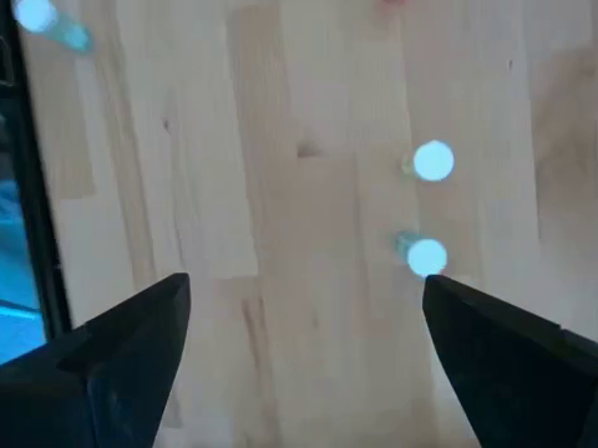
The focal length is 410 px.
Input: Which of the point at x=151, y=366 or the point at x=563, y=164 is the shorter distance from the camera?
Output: point at x=151, y=366
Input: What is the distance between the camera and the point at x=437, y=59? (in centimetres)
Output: 33
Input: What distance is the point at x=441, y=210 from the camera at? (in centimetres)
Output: 34
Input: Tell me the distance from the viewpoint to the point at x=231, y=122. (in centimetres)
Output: 34
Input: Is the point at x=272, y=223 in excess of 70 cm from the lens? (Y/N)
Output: N
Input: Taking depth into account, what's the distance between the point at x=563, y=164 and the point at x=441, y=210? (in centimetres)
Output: 10
